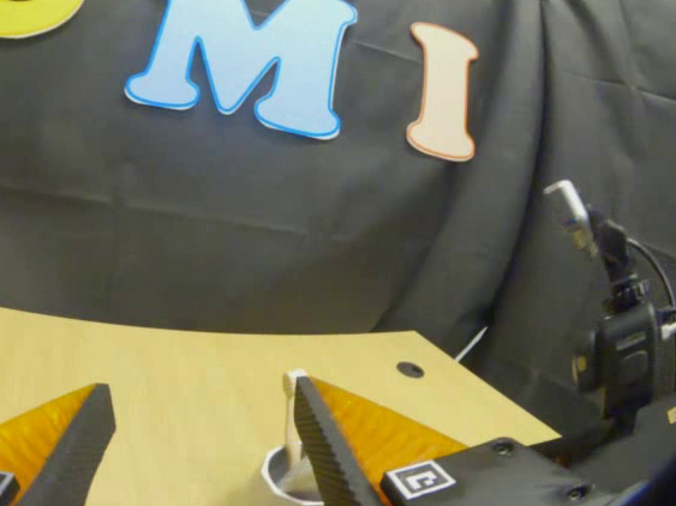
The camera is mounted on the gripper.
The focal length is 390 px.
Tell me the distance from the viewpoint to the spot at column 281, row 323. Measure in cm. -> Close to 83.3 cm.
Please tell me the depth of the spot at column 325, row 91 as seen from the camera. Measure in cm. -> Looks like 72.2 cm.
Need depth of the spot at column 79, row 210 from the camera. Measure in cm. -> Maybe 56.0 cm.
